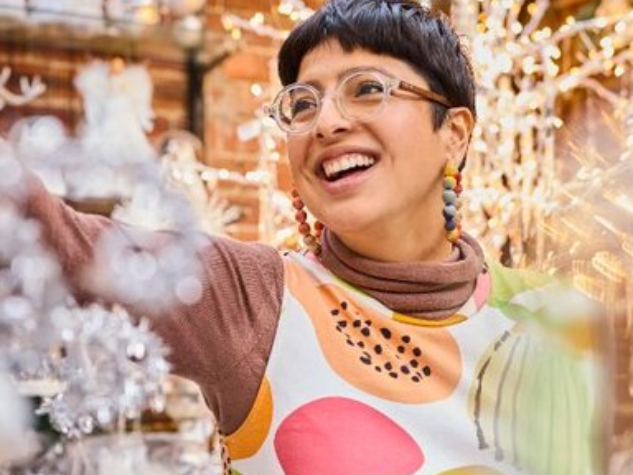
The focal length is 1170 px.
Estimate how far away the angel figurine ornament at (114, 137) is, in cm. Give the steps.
Endpoints: (115, 60), (114, 197)
Physical size: about 32.1 cm
Size in pixels = sqrt((115 - 114)^2 + (197 - 60)^2) = 137 px
Depth = focal length * physical size / size in pixels = 1170 * 32.1 / 137 = 274.1 cm
